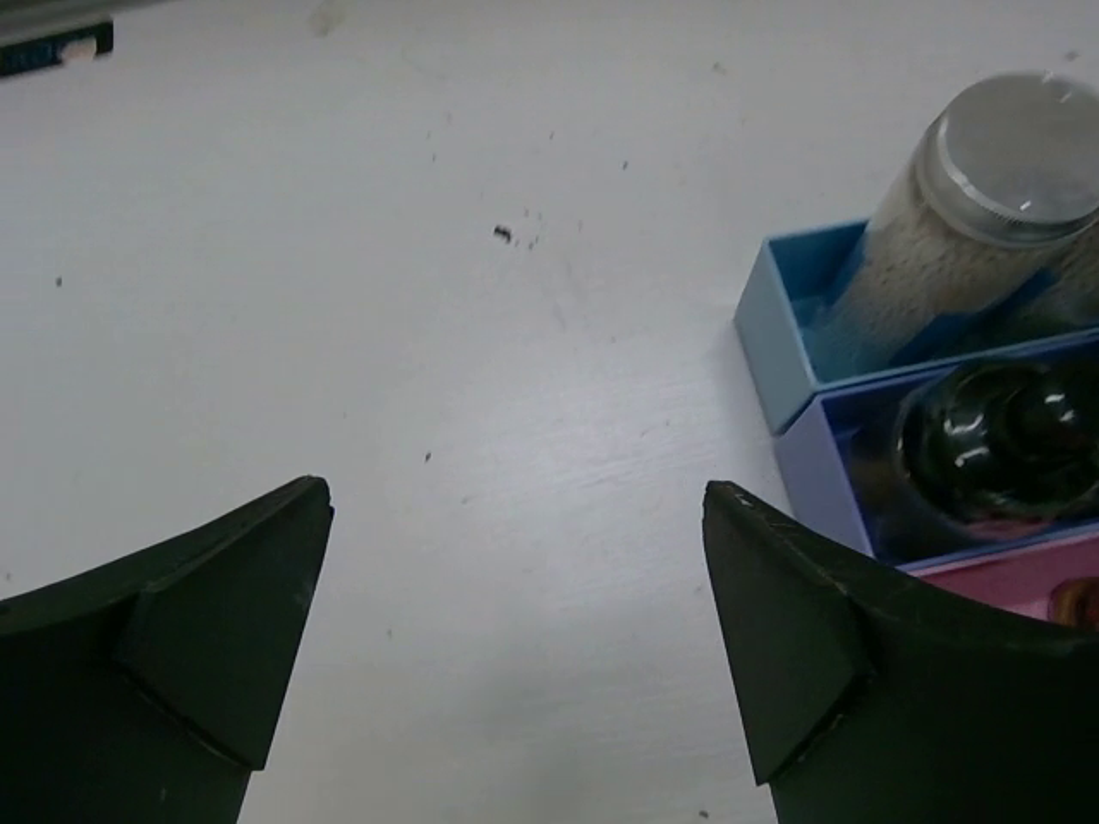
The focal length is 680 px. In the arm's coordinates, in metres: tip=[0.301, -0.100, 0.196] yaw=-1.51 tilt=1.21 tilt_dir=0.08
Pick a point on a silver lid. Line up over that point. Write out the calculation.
Silver lid: at (1008, 155)
Going straight down, the gripper lands at: (548, 577)
Gap right in the picture: about 0.150 m
Gap up in the picture: about 0.111 m
Picture right, in the arm's axes = (cos(yaw), sin(yaw)) = (cos(-1.51), sin(-1.51)) = (0.061, -0.998)
Picture up, in the arm's axes = (-sin(yaw), cos(yaw)) = (0.998, 0.061)
Move = gap right * picture right + gap up * picture up = 0.150 * (0.061, -0.998) + 0.111 * (0.998, 0.061) = (0.120, -0.143) m
Goal = tip + move = (0.301, -0.100) + (0.120, -0.143) = (0.421, -0.243) m
Distance to move = sqrt(0.120^2 + (-0.143)^2) = 0.187 m
Already lined up (within 0.02 m)? 0.187 >= 0.02, so no
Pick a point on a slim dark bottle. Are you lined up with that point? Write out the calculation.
Slim dark bottle: at (989, 450)
Going straight down, the gripper lands at: (548, 577)
Gap right in the picture: about 0.148 m
Gap up in the picture: about 0.027 m
Picture right, in the arm's axes = (cos(yaw), sin(yaw)) = (cos(-1.51), sin(-1.51)) = (0.061, -0.998)
Picture up, in the arm's axes = (-sin(yaw), cos(yaw)) = (0.998, 0.061)
Move = gap right * picture right + gap up * picture up = 0.148 * (0.061, -0.998) + 0.027 * (0.998, 0.061) = (0.036, -0.146) m
Goal = tip + move = (0.301, -0.100) + (0.036, -0.146) = (0.337, -0.246) m
Distance to move = sqrt(0.036^2 + (-0.146)^2) = 0.150 m
Lined up (within 0.02 m)? 0.150 >= 0.02, so no
